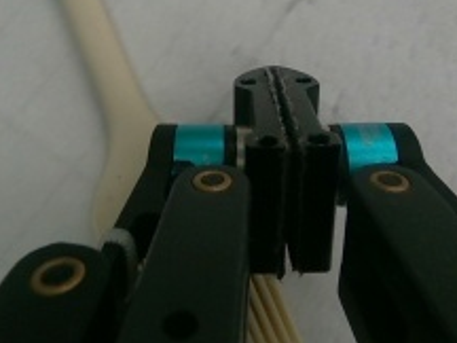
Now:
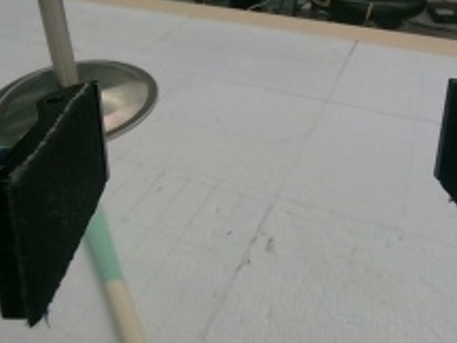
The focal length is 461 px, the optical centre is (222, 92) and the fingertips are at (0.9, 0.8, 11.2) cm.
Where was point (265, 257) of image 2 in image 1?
out of view
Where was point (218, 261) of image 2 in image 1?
out of view
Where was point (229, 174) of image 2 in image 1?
out of view
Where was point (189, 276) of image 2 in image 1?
[192, 4]
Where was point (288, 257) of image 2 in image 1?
[391, 0]
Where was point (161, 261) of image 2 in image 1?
out of view
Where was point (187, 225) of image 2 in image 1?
out of view
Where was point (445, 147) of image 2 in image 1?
out of view
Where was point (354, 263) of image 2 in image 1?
out of view
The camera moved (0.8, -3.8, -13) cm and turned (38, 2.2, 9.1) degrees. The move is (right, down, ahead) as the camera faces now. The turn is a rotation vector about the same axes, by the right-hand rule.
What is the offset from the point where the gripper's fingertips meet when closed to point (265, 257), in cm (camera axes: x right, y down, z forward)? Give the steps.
Match in image 1: out of view, so can't triangulate
Depth ≈ 24.9 cm
Right of the camera = (x − centre x) × depth ÷ focal length = (265 − 222) × 24.9 ÷ 461 = 2.3 cm
Down from the camera = (y − centre y) × depth ÷ focal length = (257 − 92) × 24.9 ÷ 461 = 8.9 cm
From the fingertips = (right, down, depth) − fingertips = (2.3, 8.9, 24.9) − (0.9, 0.8, 11.2) = (1.4, 8.1, 13.7) cm
Is that point where the fingertips would close? no
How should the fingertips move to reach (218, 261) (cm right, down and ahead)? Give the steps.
Match in image 1: out of view, so can't triangulate
Depth ≈ 24.7 cm
Right of the camera = (x − centre x) × depth ÷ focal length = (218 − 222) × 24.7 ÷ 461 = -0.2 cm
Down from the camera = (y − centre y) × depth ÷ focal length = (261 − 92) × 24.7 ÷ 461 = 9.1 cm
From the fingertips = (right, down, depth) − fingertips = (-0.2, 9.1, 24.7) − (0.9, 0.8, 11.2) = (-1.1, 8.3, 13.5) cm
Is that point where the fingertips would close? no
